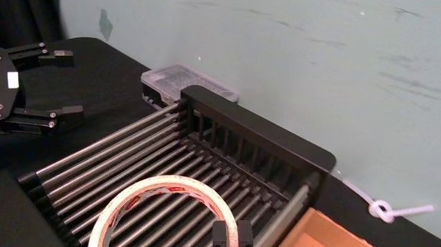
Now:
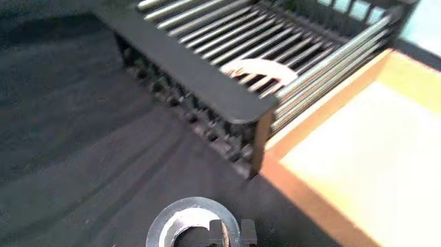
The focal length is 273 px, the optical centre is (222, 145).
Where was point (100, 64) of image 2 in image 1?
out of view
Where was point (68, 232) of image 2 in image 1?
out of view
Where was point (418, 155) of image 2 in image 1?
out of view
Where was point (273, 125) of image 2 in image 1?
out of view
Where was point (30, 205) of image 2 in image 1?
out of view
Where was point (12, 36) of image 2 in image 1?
out of view
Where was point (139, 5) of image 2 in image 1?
[39, 175]
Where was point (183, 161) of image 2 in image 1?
out of view
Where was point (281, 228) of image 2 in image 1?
out of view
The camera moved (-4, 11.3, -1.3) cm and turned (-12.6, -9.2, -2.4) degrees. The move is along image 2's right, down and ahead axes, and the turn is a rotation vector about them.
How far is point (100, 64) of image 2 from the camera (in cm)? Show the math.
Same point in image 1: out of view, so can't triangulate
Depth by eye ~ 35.3 cm
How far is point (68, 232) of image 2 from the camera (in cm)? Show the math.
Same point in image 1: out of view, so can't triangulate
Depth by eye ~ 21.9 cm
